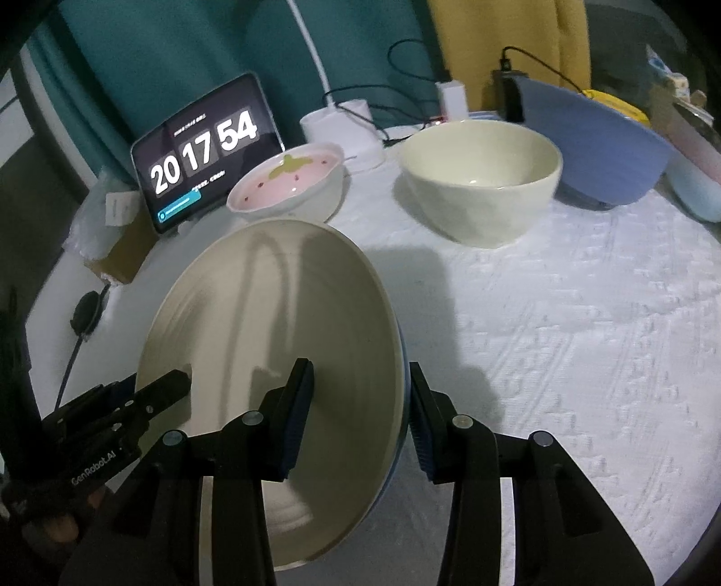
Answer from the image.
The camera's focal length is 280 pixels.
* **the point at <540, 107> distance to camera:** 5.3 inches.
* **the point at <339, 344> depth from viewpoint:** 5.1 inches.
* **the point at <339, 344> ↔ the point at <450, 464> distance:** 3.1 inches.
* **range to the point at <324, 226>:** 5.6 inches.
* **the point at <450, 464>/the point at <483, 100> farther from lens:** The point at <483, 100>.
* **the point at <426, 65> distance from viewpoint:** 11.0 inches.
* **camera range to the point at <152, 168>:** 12.5 inches.
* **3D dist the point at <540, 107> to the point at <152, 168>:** 19.7 inches.
